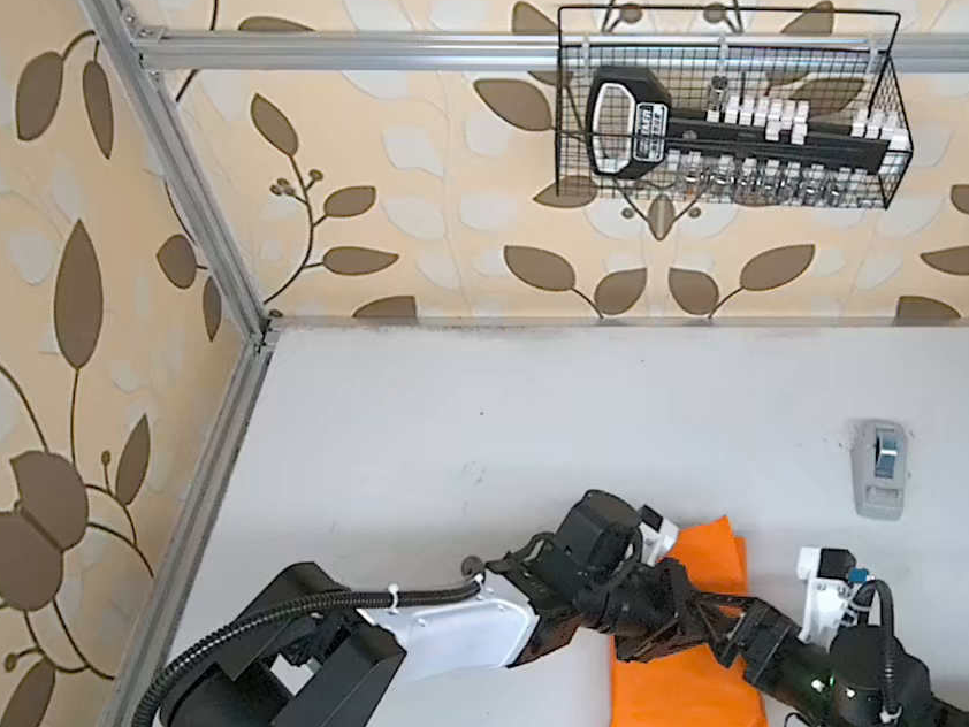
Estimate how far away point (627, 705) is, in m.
0.81
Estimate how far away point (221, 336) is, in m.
1.20
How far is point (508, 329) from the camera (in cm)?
122.4
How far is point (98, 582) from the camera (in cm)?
89.5
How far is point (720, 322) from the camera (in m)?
1.25
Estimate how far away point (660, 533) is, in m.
0.86
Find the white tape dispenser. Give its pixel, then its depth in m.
(879, 446), 1.026 m
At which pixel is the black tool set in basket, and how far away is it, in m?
(633, 123), 0.849 m
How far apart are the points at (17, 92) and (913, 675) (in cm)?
93.2
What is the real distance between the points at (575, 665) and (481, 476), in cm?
28.6
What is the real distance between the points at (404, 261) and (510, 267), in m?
0.15
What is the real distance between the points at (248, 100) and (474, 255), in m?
0.34
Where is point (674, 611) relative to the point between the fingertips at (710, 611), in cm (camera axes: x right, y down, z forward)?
-4.0, -1.5, -6.4
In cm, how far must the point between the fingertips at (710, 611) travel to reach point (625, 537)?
15.5
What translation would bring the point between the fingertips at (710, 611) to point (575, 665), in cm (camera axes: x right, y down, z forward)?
-13.3, 7.1, 6.1
